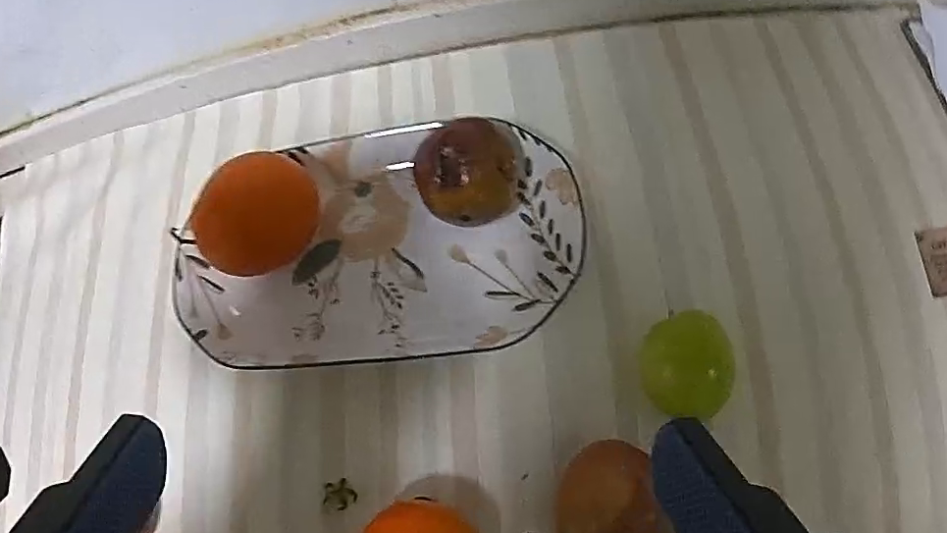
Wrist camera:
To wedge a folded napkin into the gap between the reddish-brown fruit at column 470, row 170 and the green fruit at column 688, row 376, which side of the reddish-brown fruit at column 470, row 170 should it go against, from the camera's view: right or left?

right

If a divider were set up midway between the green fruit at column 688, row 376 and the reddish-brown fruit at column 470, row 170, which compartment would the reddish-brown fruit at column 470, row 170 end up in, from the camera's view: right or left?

left

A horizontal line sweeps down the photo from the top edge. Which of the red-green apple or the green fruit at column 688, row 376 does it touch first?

the green fruit

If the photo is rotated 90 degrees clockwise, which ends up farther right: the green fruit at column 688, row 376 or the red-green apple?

the green fruit

